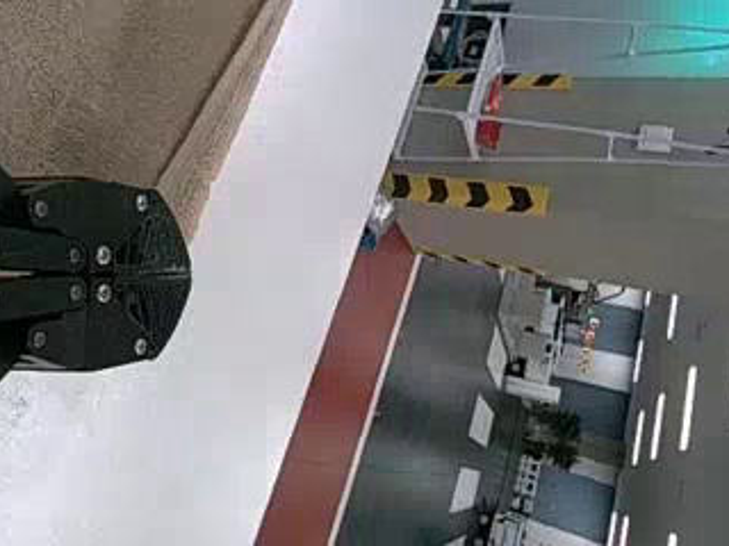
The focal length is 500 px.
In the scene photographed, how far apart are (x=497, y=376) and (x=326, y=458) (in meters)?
5.553

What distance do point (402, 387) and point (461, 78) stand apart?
2079 millimetres

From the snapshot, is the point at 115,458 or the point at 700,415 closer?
the point at 115,458

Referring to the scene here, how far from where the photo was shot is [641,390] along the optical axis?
38.384 feet

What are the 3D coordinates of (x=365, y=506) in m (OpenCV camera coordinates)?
(0.006, 1.535, 3.245)

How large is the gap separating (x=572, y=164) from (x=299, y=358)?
199.3 cm

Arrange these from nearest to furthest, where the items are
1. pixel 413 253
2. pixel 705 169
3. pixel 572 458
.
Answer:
pixel 705 169 → pixel 413 253 → pixel 572 458

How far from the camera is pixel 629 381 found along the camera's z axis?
42.679 ft

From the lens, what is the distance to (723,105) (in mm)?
2020

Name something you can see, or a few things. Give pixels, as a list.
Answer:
- towel [94, 92]

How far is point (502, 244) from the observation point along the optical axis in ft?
8.459

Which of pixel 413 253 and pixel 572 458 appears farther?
pixel 572 458

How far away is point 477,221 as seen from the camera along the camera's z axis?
2448mm

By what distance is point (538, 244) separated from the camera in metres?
2.451

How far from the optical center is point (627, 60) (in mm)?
2239

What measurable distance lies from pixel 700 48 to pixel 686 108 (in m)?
0.228

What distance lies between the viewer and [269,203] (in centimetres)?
36.4

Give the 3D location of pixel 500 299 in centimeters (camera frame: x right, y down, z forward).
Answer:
(180.5, 35.0, 663.3)
